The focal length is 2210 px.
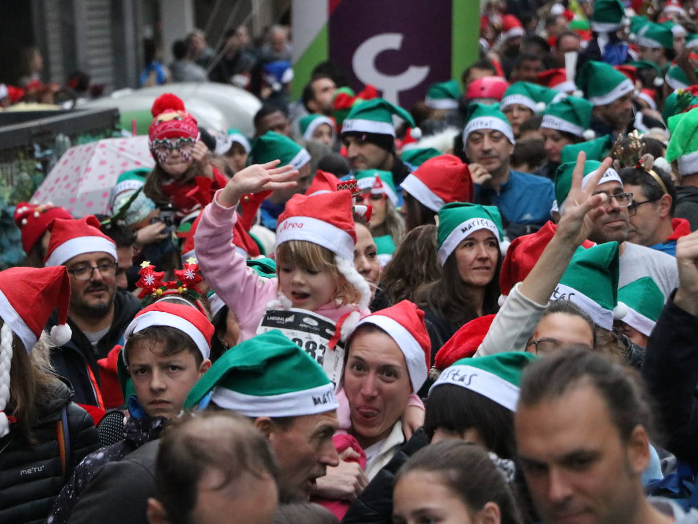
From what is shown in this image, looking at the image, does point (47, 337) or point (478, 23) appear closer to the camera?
point (47, 337)

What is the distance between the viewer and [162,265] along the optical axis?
13.7 metres

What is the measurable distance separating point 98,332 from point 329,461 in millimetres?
5242

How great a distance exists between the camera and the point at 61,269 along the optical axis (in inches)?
348

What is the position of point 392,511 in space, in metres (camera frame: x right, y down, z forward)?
(0.13, 0.73, 6.47)

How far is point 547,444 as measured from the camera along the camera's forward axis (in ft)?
16.4

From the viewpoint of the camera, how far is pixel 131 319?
12.0 metres

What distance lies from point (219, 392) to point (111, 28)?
48739 mm

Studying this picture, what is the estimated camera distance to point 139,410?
311 inches

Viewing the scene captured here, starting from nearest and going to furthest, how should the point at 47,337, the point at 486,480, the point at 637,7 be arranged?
the point at 486,480 → the point at 47,337 → the point at 637,7

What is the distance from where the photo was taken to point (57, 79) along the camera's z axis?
4826cm

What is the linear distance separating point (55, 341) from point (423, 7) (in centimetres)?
1359

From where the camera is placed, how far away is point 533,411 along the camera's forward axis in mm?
5093

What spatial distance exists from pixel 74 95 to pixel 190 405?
2561cm

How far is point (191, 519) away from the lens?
5344 mm

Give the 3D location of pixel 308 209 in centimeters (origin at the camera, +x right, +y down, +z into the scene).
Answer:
(-17, -22, 902)

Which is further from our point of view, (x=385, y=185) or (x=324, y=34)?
(x=324, y=34)

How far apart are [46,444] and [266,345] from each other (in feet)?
7.01

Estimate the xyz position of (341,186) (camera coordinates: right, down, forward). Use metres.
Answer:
(-0.03, -0.35, 10.09)

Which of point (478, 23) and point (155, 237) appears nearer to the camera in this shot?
point (155, 237)

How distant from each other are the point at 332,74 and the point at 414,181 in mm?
9533

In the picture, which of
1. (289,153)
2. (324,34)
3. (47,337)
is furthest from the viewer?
(324,34)

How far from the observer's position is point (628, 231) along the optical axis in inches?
451
